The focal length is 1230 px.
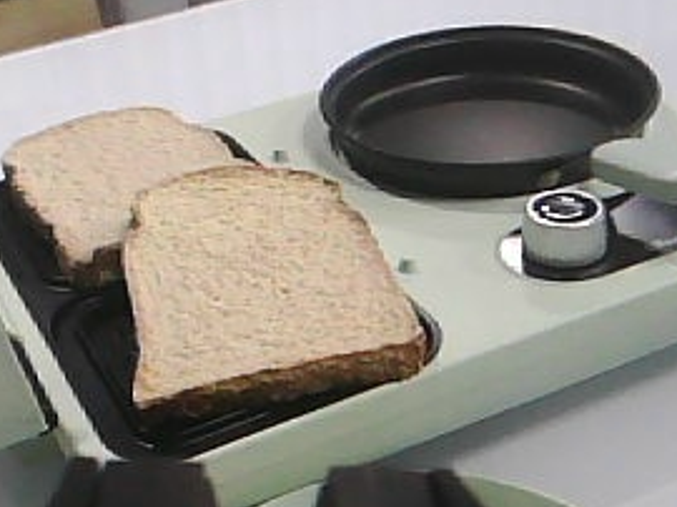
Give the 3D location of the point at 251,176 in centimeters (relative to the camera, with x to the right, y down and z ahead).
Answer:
(-3.8, -3.3, 53.5)

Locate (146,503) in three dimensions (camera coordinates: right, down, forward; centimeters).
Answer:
(-1.6, 2.1, 10.5)

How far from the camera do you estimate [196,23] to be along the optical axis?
950 mm

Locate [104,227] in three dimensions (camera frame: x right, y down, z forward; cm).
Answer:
(-10.2, -1.1, 52.9)

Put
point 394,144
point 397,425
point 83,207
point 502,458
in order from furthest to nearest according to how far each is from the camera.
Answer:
point 394,144 → point 83,207 → point 502,458 → point 397,425

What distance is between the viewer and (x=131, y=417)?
0.445 meters

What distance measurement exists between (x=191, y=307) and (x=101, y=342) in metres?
0.050

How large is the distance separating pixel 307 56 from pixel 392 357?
46.8 cm

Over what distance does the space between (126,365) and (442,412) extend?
12.4 centimetres

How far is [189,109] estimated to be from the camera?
809 millimetres

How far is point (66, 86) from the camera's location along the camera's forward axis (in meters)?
0.857

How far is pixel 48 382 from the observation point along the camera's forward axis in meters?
0.464

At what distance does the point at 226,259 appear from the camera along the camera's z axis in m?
0.490

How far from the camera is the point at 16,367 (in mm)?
366

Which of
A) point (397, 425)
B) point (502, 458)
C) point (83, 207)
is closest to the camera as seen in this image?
point (397, 425)

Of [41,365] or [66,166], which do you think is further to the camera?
[66,166]

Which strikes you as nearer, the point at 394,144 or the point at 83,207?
the point at 83,207

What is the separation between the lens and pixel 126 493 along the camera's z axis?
0.106m

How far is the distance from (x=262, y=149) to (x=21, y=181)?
122 millimetres

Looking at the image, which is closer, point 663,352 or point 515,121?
point 663,352

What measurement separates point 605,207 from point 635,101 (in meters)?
0.097

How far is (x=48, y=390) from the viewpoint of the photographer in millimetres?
460

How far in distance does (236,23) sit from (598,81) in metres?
0.376
